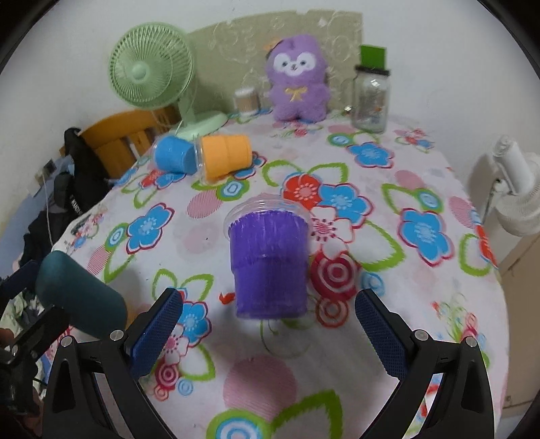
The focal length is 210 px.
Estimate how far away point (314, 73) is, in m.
0.34
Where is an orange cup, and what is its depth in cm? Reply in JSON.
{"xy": [222, 154], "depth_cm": 26.8}
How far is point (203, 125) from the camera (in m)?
0.45
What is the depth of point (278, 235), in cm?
14.5
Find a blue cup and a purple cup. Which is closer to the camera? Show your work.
Blue cup: pixel (173, 154), depth: about 30.2 cm
Purple cup: pixel (267, 230), depth: about 14.5 cm
Comparison: 14.5 < 30.2
Closer: purple cup
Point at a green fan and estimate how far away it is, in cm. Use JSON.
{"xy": [169, 70], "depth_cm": 28.3}
